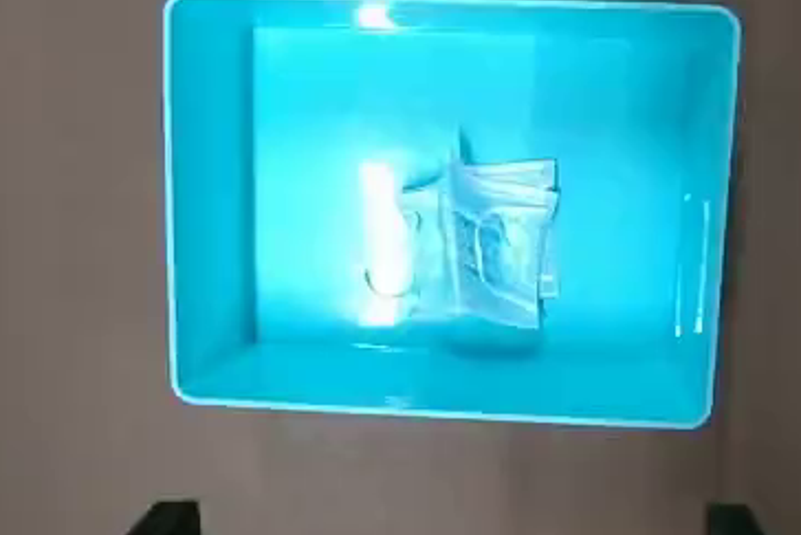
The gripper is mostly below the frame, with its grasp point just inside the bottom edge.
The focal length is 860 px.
**tool tip to the smaller used mask at column 496, row 243, distance please
Reply in plain English.**
Around 42.5 centimetres, I'd say.

